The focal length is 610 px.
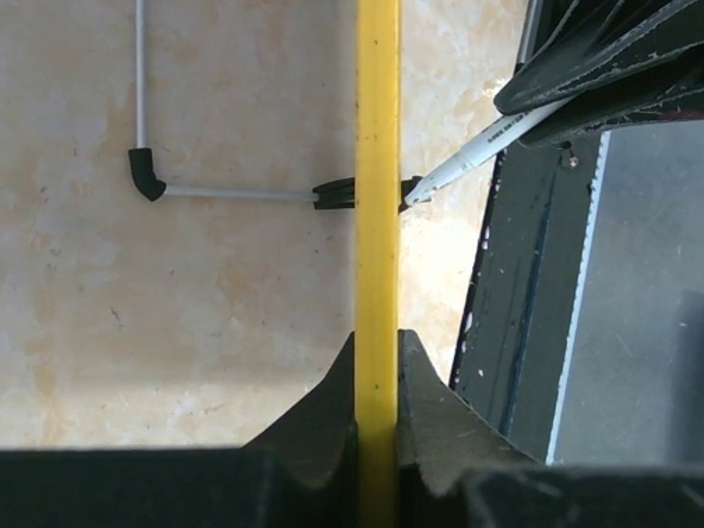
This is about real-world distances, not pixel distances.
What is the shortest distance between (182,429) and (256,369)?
0.049 m

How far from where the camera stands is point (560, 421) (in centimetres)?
49.1

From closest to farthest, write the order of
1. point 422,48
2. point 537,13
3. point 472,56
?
point 422,48 → point 472,56 → point 537,13

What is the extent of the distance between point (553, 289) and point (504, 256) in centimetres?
6.4

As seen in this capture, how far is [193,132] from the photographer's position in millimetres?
315

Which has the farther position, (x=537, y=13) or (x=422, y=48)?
(x=537, y=13)

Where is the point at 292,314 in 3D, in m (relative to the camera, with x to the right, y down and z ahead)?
(-0.034, 0.029, 0.349)

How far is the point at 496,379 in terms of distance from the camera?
449 millimetres

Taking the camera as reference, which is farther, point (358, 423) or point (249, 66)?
point (249, 66)

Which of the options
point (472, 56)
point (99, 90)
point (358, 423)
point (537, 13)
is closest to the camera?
point (358, 423)

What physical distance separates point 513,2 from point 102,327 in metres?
0.382

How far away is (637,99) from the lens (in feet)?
0.614

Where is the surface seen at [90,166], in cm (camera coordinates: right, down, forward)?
(-12.2, -4.5, 28.6)

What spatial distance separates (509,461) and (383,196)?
39mm

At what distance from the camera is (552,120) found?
209mm

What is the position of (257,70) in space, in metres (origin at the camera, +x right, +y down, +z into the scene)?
(-0.052, -0.107, 0.336)

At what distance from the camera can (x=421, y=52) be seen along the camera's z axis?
0.409 metres

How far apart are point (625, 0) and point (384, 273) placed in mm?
155

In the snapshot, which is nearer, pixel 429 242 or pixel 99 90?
pixel 99 90

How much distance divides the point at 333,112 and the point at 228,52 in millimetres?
71

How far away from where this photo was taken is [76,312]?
28.2 cm

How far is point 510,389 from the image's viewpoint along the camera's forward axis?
1.504 ft

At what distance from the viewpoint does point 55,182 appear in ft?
0.910
